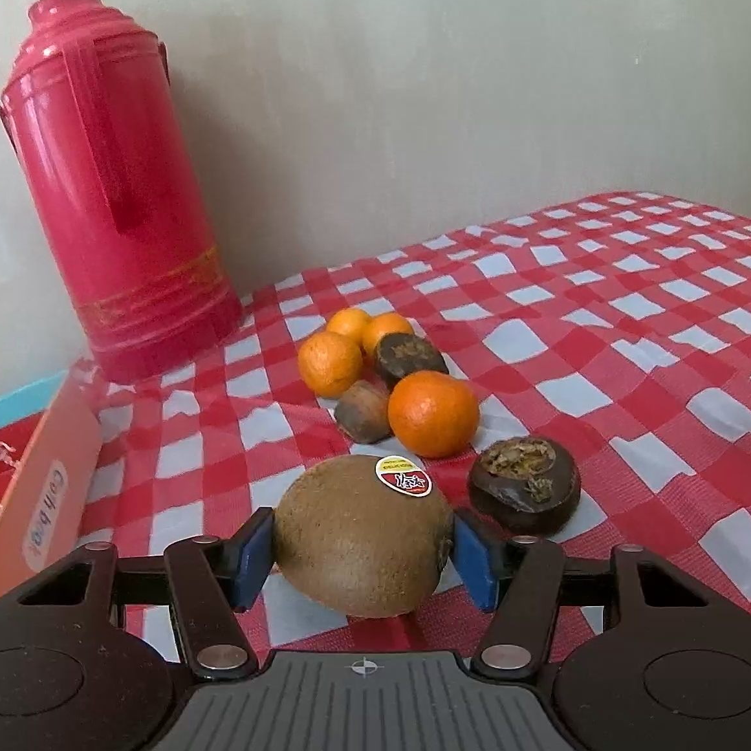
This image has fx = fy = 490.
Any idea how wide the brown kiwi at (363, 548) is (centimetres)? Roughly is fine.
around 5 centimetres
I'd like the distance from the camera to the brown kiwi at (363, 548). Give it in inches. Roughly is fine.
around 5 inches
